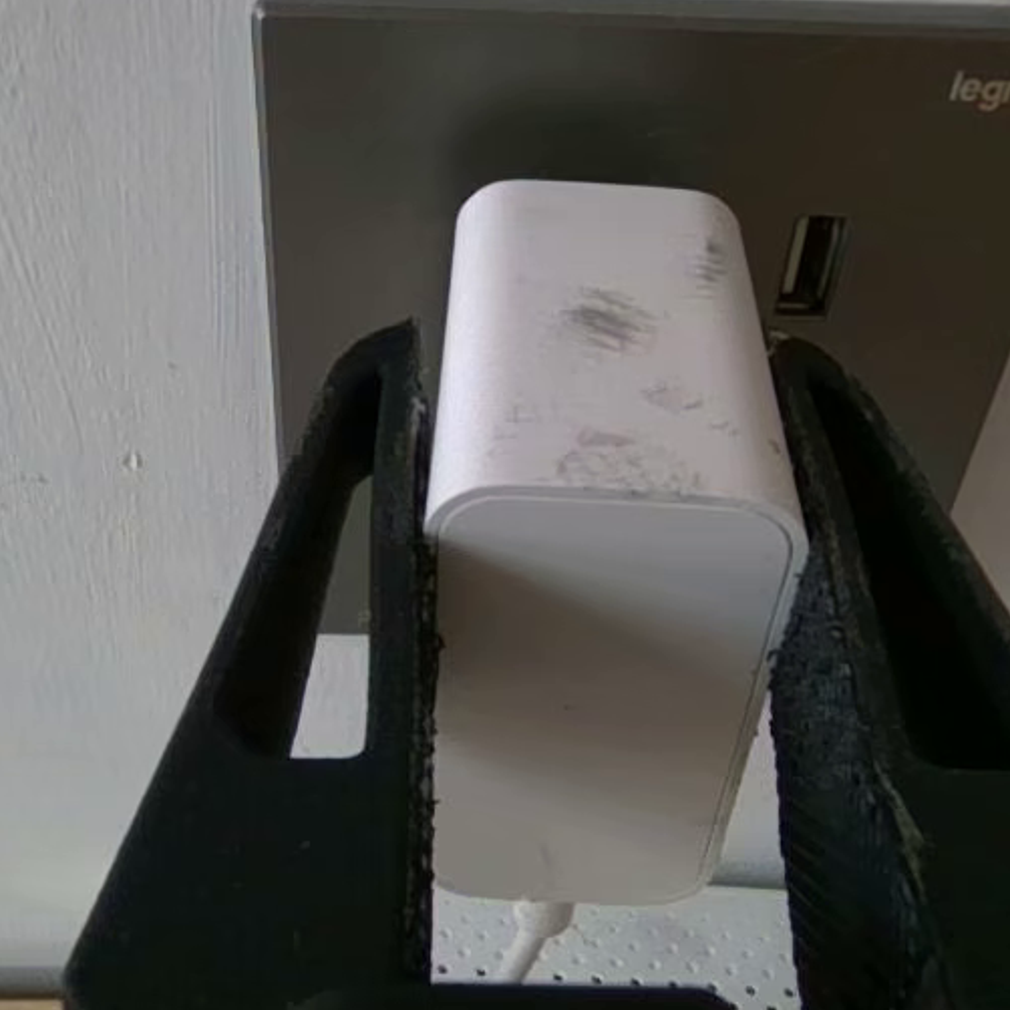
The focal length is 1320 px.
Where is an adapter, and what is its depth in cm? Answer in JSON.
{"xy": [602, 568], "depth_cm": 10.0}
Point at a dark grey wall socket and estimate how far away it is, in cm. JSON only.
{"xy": [954, 206], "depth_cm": 13.8}
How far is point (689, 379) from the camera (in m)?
0.106
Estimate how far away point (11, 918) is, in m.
0.231
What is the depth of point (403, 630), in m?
0.091
